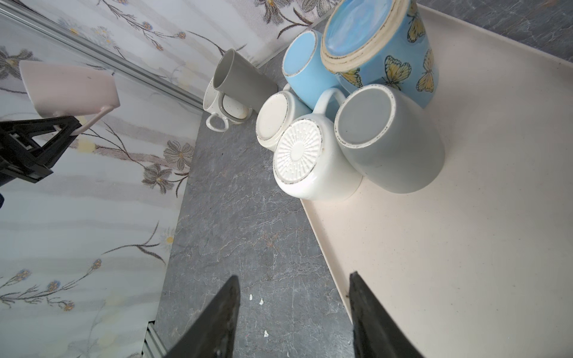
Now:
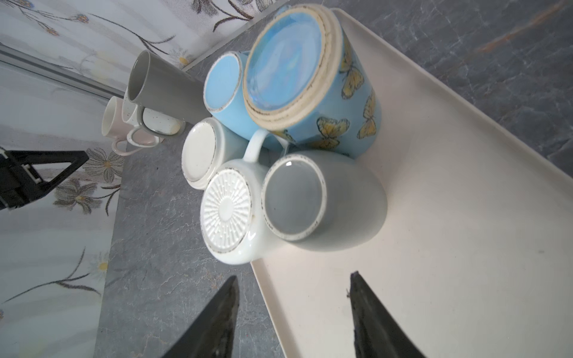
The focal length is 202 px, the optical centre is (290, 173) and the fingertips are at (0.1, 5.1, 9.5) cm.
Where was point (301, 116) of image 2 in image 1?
[374, 53]
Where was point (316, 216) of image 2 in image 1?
[386, 123]
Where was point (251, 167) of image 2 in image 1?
[320, 117]
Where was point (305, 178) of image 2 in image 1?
[377, 100]
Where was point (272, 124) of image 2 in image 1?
[347, 64]
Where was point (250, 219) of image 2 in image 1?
[321, 152]
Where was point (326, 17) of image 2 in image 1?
out of view
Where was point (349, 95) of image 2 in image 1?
[413, 39]
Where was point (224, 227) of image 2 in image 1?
[295, 165]
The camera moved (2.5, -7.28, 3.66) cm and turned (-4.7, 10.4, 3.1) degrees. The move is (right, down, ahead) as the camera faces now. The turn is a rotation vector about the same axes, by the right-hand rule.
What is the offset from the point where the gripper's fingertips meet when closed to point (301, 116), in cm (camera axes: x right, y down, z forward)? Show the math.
In image 1: (374, 53)
Lens distortion: small, but non-square pixels can throw off triangulation
Depth by eye ≈ 12.7 cm
Right of the camera ≈ 0.7 cm
Down from the camera ≈ -3.3 cm
From the fingertips = (right, down, depth) − fingertips = (0.7, -3.3, 12.7) − (0.1, 5.1, 9.5) = (0.6, -8.4, 3.2) cm
Between the fingers? no
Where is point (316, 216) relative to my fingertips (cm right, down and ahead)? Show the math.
In image 1: (386, 123)
Lens distortion: small
Corrected for the turn = (386, 123) rotated by (4.7, -10.4, -3.1) degrees = (343, 105)
Shift in y = 105 − 216 = -111 px
Pixels from centre = 105 − 173 = -68 px
Depth = (focal length × move down − pixels from centre × move ahead) / shift = (202 × (-7.28) − (-68) × 3.66) / (-111) = (-1470.56 − (-248.88)) / (-111) = -1221.68 / (-111) = 11.0 cm
Right of the camera ≈ 1.4 cm
Down from the camera ≈ 2.1 cm
From the fingertips = (right, down, depth) − fingertips = (1.4, 2.1, 11.0) − (0.1, 5.1, 9.5) = (1.3, -3.0, 1.5) cm
Between the fingers? no
